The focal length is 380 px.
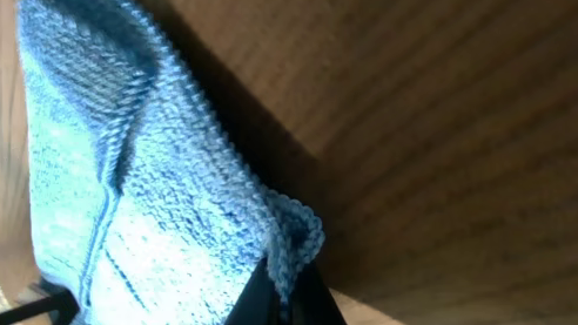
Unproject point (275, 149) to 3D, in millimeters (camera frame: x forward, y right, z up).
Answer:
(87, -3, 3)

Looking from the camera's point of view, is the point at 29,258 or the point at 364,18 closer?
the point at 364,18

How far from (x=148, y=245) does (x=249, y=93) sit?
8.3 cm

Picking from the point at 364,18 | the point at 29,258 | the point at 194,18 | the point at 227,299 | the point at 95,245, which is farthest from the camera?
the point at 29,258

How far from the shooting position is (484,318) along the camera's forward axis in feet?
0.231

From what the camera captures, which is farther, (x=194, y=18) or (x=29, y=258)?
(x=29, y=258)

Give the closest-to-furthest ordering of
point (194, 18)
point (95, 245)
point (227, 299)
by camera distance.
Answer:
point (194, 18) < point (227, 299) < point (95, 245)

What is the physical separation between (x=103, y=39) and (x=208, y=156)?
4.0cm

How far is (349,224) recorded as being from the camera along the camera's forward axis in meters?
0.082

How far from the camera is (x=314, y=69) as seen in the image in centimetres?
7.1

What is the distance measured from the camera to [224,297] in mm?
119

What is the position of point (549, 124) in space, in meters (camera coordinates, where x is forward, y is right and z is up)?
(0.051, 0.035, 0.005)

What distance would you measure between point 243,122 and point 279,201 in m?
0.020

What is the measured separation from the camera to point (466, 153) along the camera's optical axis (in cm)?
5.9

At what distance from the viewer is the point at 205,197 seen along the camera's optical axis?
103mm

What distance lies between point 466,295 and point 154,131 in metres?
0.083

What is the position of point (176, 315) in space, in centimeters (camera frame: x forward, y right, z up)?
(14.9, -4.4, -5.9)

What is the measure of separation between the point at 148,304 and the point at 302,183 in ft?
0.382

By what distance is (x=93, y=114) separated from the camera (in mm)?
111

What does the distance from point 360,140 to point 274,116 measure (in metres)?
0.021

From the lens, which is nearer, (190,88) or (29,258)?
(190,88)

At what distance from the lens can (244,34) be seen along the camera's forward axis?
0.256 feet

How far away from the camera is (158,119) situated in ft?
0.330
